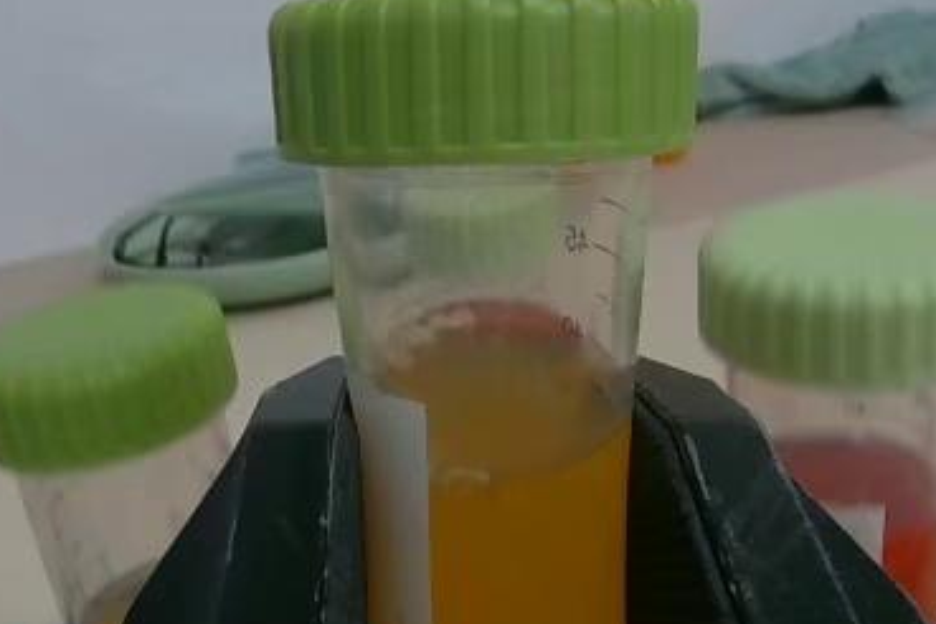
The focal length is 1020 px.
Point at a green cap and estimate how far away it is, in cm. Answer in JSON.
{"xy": [503, 69], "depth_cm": 6.9}
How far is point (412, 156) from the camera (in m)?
0.073
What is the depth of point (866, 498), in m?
0.122
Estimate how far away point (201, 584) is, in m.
0.066
